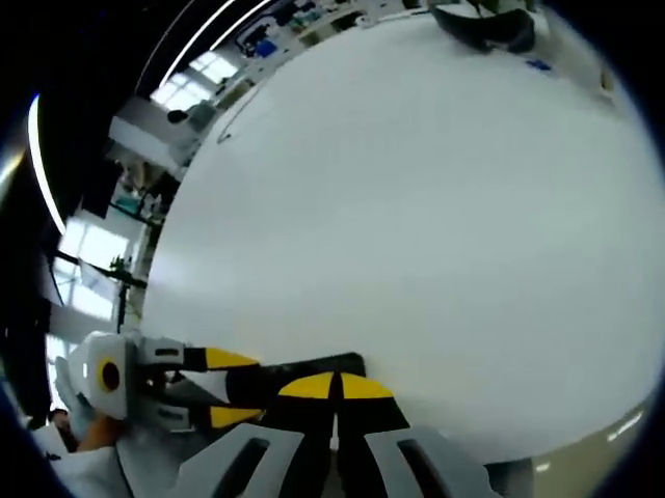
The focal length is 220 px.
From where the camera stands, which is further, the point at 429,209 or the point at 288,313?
the point at 288,313

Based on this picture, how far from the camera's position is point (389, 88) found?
210mm

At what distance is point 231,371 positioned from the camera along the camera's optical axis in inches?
7.12

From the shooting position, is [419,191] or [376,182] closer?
[419,191]

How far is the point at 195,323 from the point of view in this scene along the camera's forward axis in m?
0.278

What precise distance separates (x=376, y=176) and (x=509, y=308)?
14.8cm

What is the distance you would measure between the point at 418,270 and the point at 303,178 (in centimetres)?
16.7

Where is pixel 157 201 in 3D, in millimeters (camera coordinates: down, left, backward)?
(-679, 1825, -1660)

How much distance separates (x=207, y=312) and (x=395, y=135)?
0.315 meters

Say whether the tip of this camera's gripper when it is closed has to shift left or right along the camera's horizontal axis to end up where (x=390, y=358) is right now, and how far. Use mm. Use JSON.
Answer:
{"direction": "right", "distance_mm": 25}

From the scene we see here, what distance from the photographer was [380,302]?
5.72 inches

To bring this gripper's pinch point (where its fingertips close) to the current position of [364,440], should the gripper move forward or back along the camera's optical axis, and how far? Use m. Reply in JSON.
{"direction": "back", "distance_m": 0.075}

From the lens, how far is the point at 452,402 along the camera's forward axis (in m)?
0.098

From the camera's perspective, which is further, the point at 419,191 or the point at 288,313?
the point at 288,313

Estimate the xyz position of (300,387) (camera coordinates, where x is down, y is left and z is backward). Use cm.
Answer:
(5.2, 1.4, -8.4)

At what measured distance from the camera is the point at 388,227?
0.159 meters

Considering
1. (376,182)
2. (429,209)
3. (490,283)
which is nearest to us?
(490,283)

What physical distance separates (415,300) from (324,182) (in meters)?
0.148

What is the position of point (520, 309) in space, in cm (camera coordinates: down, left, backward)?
(2.5, -10.9, -9.4)

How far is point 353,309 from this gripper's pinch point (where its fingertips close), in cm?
3.7

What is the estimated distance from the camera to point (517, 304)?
9.5 centimetres

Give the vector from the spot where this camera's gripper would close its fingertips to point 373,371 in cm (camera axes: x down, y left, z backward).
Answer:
(1.4, -1.5, -0.4)

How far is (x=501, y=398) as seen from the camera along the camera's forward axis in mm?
82

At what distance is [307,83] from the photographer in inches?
14.26

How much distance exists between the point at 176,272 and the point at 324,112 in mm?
439

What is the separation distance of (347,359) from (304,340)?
51mm

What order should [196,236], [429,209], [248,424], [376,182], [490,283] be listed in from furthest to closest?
1. [196,236]
2. [376,182]
3. [429,209]
4. [490,283]
5. [248,424]
